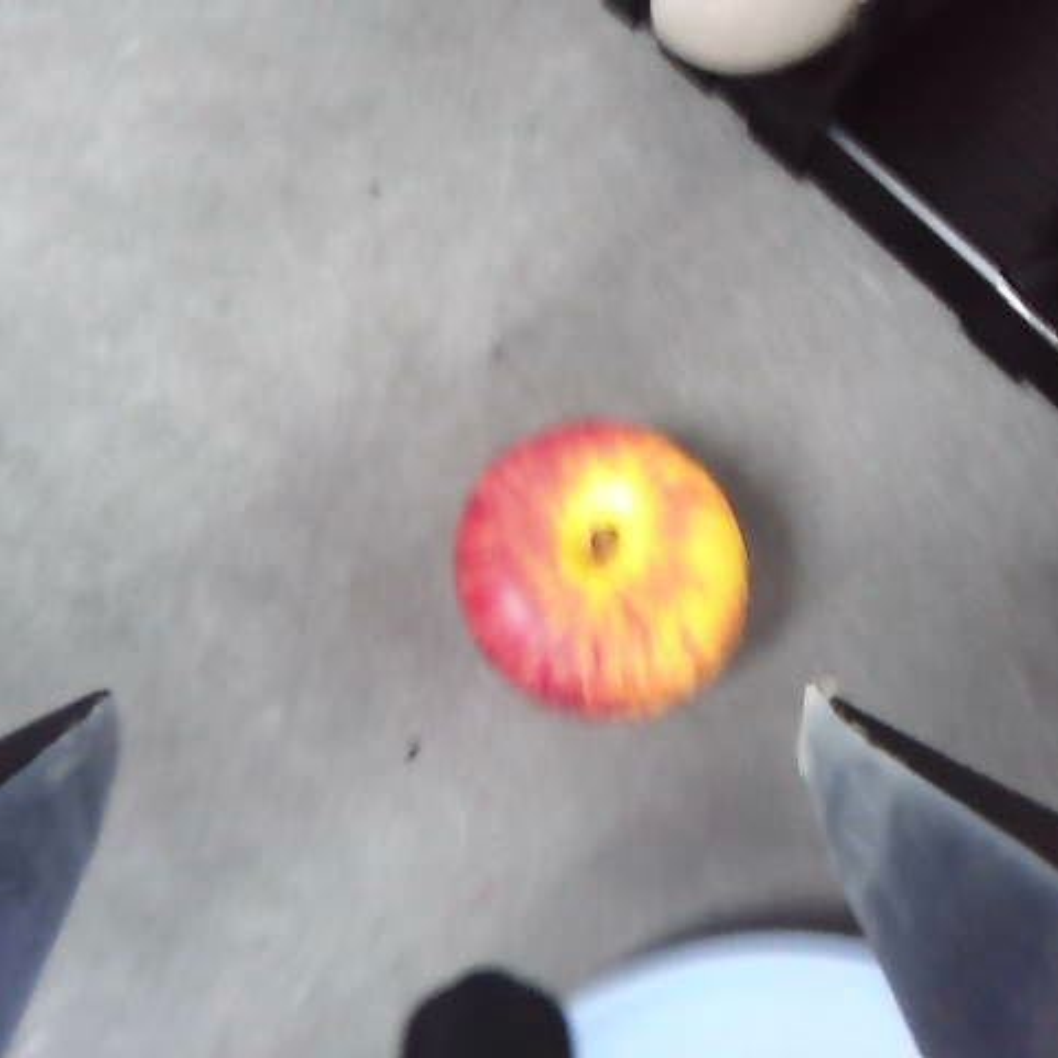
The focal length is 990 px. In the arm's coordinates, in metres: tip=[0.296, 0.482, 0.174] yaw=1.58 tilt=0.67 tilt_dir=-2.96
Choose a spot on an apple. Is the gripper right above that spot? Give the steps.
Apple: pixel (600, 545)
Where the gripper would land: (542, 769)
Offset right in the image ≈ 0.017 m
Offset up in the image ≈ 0.047 m
Image right, in the arm's axes = (cos(yaw), sin(yaw)) = (cos(1.58), sin(1.58)) = (-0.009, 1.000)
Image up, in the arm's axes = (-sin(yaw), cos(yaw)) = (-1.000, -0.009)
Move = offset right × image right + offset up × image up = 0.017 × (-0.009, 1.000) + 0.047 × (-1.000, -0.009) = (-0.047, 0.017) m
New position = tip + move = (0.296, 0.482) + (-0.047, 0.017) = (0.249, 0.499) m
Length of the move = √((-0.047)² + 0.017²) = 0.050 m
Lined up (within 0.02 m)? 0.050 ≥ 0.02, so no
